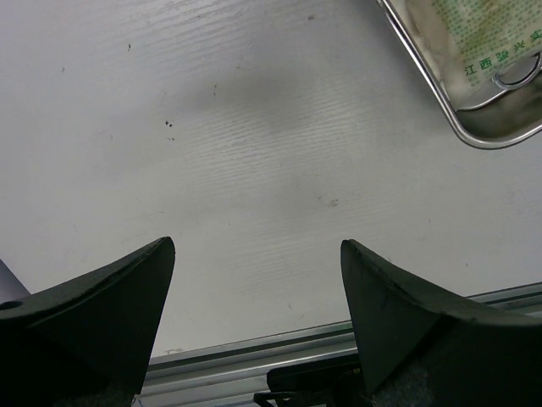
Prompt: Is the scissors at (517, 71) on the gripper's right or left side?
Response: Right.

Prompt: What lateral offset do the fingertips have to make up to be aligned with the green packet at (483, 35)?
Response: 13 centimeters to the right.

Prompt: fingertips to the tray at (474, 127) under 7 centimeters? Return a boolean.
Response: False

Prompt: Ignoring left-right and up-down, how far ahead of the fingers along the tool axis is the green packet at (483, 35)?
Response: About 12 centimeters.

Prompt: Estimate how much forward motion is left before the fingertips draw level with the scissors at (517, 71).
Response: About 12 centimeters.

